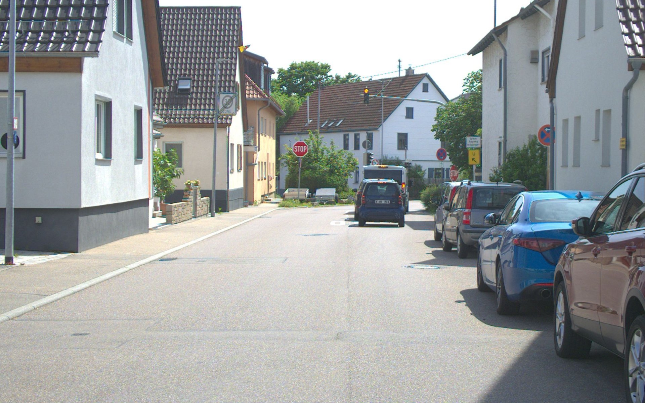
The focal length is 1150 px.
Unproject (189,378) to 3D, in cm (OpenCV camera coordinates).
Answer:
(-101, 139, 891)

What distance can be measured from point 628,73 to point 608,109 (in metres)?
1.95

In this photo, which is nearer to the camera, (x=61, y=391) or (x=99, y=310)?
(x=61, y=391)

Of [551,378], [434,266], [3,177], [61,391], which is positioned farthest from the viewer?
[3,177]

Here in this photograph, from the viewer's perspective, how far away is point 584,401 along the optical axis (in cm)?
827

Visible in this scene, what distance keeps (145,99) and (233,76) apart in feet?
79.6

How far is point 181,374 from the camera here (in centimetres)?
916

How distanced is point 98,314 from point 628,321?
7.43 metres

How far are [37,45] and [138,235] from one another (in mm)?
6780

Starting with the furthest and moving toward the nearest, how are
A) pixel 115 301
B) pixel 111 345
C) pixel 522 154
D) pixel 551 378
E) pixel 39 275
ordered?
pixel 522 154 > pixel 39 275 > pixel 115 301 > pixel 111 345 > pixel 551 378

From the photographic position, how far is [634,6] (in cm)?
2226

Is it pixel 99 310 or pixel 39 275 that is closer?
pixel 99 310

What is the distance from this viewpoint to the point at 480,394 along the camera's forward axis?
8.36 metres

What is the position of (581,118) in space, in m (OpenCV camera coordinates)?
(6.29, -1.89, 27.71)

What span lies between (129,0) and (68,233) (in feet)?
22.1

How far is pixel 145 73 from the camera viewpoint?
28.4 metres

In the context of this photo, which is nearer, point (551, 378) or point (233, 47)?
point (551, 378)

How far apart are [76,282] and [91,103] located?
264 inches

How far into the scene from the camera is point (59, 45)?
2269 centimetres

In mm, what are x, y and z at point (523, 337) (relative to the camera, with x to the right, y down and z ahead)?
(2039, 1391, 11546)

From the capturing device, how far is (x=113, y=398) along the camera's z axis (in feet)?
26.9

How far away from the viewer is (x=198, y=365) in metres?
9.55

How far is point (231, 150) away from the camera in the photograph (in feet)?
168
